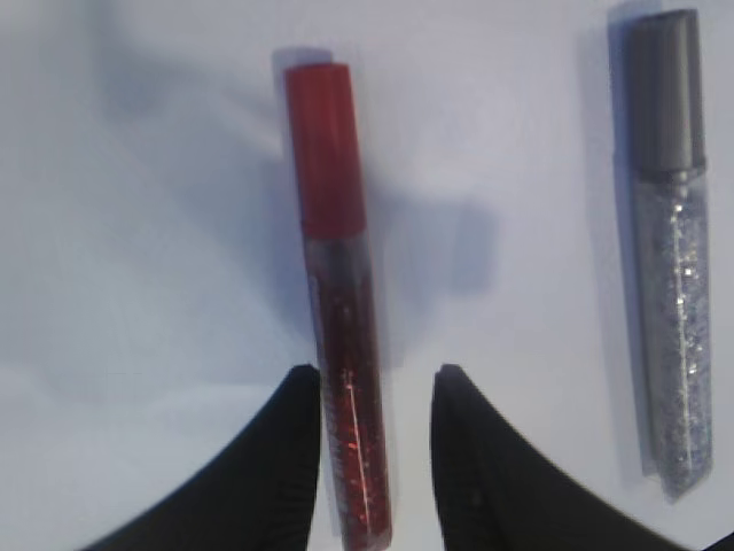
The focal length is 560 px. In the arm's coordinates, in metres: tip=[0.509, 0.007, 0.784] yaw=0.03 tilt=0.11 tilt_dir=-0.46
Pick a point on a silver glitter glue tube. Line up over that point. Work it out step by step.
Silver glitter glue tube: pixel (663, 57)
Spot straight below the gripper: (374, 385)
Error right in the image ≈ 0.057 m
Error up in the image ≈ 0.068 m
Image right, in the arm's axes = (cos(yaw), sin(yaw)) = (cos(0.03), sin(0.03)) = (1.000, 0.030)
Image up, in the arm's axes = (-sin(yaw), cos(yaw)) = (-0.030, 1.000)
Move = error right × image right + error up × image up = 0.057 × (1.000, 0.030) + 0.068 × (-0.030, 1.000) = (0.055, 0.070) m
New position = tip + move = (0.509, 0.007) + (0.055, 0.070) = (0.564, 0.077) m
Length of the move = √(0.055² + 0.070²) = 0.089 m
Lined up already (within 0.02 m)? 0.089 ≥ 0.02, so no
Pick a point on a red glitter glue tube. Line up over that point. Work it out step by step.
Red glitter glue tube: pixel (319, 88)
Spot straight below the gripper: (374, 385)
Error right in the image ≈ -0.010 m
Error up in the image ≈ 0.063 m
Image right, in the arm's axes = (cos(yaw), sin(yaw)) = (cos(0.03), sin(0.03)) = (1.000, 0.030)
Image up, in the arm's axes = (-sin(yaw), cos(yaw)) = (-0.030, 1.000)
Move = error right × image right + error up × image up = -0.010 × (1.000, 0.030) + 0.063 × (-0.030, 1.000) = (-0.012, 0.063) m
New position = tip + move = (0.509, 0.007) + (-0.012, 0.063) = (0.497, 0.070) m
Length of the move = √((-0.012)² + 0.063²) = 0.064 m
Lined up already (within 0.02 m)? 0.064 ≥ 0.02, so no
